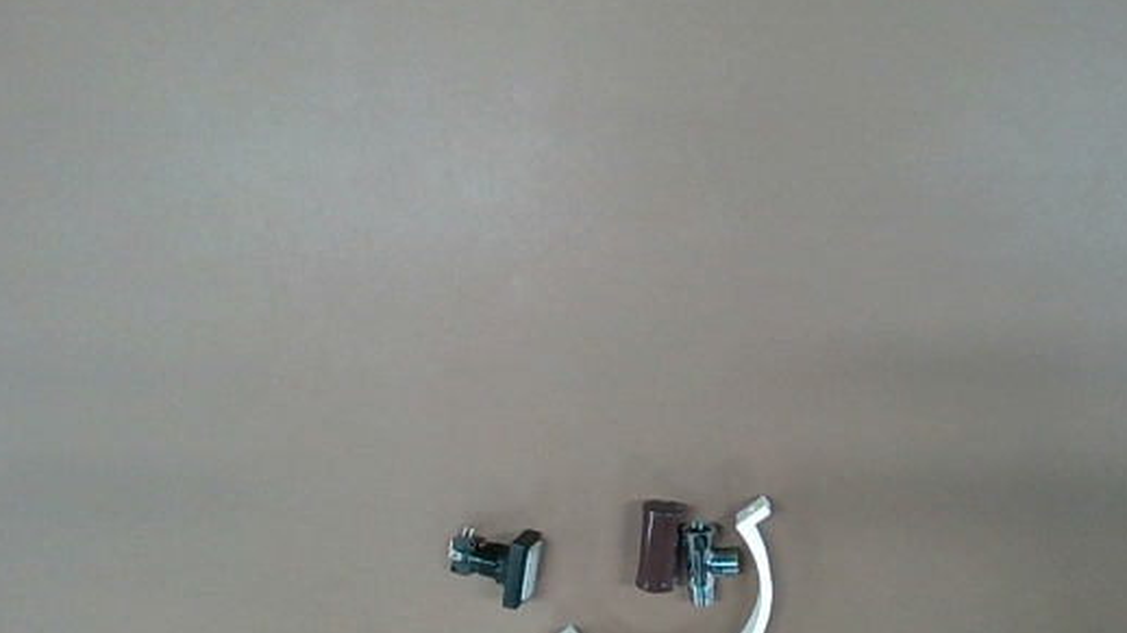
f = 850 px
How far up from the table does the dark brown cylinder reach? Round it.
1 inch
